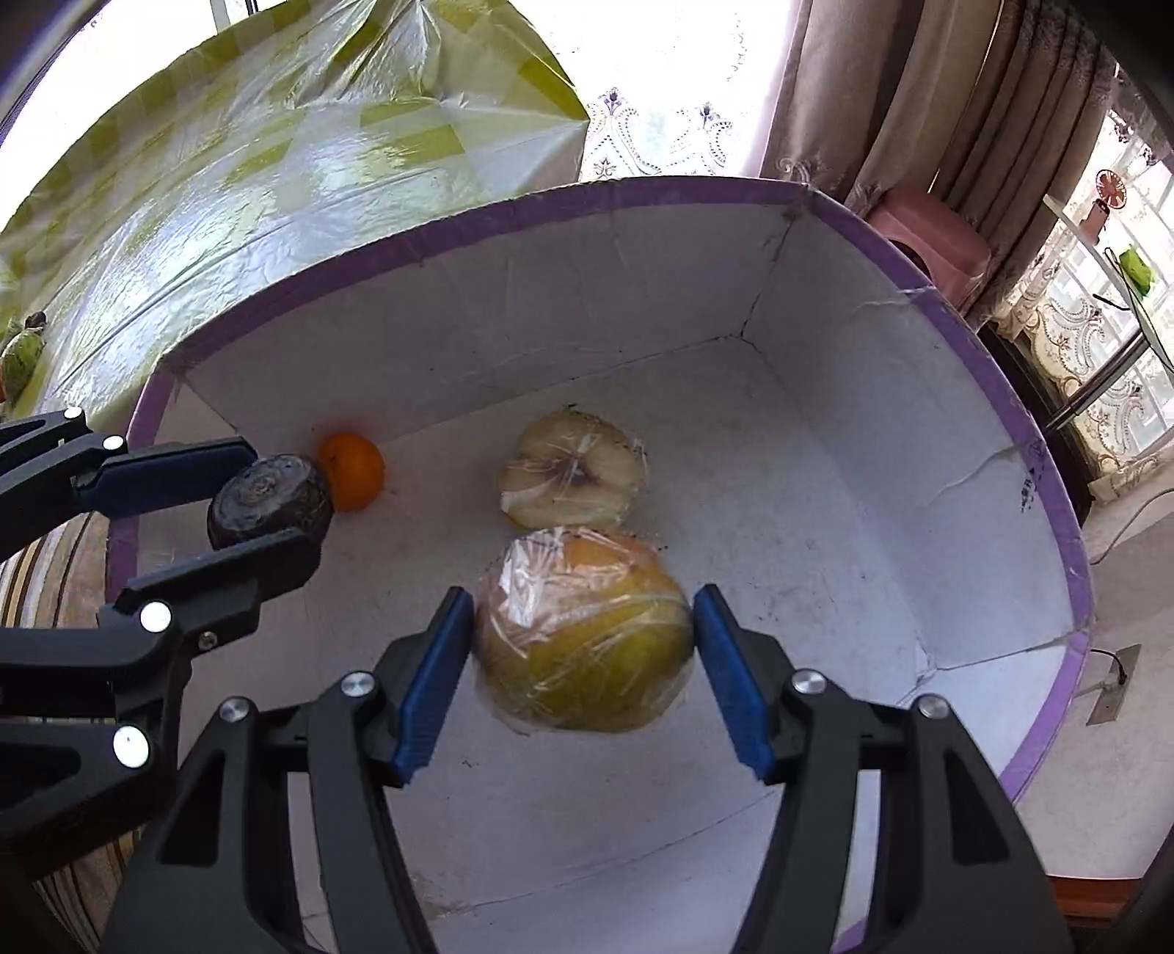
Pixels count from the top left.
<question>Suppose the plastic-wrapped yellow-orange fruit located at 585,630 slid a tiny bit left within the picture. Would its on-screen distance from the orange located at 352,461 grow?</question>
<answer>no</answer>
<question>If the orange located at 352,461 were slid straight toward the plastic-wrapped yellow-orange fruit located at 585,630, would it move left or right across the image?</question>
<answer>right</answer>
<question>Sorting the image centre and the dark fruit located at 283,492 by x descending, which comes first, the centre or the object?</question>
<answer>the centre</answer>
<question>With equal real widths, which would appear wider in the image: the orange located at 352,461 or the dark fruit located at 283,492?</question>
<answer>the dark fruit</answer>
